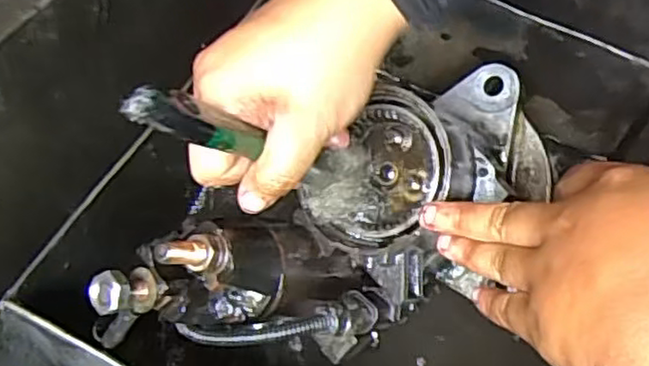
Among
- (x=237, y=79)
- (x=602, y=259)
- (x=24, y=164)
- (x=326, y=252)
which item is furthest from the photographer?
(x=24, y=164)

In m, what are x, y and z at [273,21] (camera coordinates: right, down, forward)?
(-0.022, -0.070, 0.289)

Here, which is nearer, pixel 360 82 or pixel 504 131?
pixel 360 82

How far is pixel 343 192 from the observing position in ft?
1.15

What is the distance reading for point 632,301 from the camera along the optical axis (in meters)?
0.21

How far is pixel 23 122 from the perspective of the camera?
1.258ft

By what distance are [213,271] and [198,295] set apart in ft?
0.06

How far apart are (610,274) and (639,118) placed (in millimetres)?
287

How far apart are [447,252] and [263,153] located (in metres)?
0.10

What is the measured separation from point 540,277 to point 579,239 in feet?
0.07

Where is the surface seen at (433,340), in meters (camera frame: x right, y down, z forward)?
(0.069, 0.099, 0.424)

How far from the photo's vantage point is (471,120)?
1.414 feet

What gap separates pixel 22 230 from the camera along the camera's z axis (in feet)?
1.39

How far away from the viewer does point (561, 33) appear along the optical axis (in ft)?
1.46

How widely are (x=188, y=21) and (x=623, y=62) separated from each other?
0.978 ft

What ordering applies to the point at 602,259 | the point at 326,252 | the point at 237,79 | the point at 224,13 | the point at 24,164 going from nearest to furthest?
the point at 602,259 → the point at 237,79 → the point at 326,252 → the point at 24,164 → the point at 224,13

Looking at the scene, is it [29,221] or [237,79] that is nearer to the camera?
[237,79]

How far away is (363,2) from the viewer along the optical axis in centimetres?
28.4

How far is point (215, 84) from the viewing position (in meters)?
0.28

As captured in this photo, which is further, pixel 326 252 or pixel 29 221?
pixel 29 221

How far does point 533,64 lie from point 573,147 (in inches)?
3.21

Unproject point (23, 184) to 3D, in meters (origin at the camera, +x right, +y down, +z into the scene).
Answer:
(-0.182, 0.001, 0.406)

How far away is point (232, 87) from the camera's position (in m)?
0.28
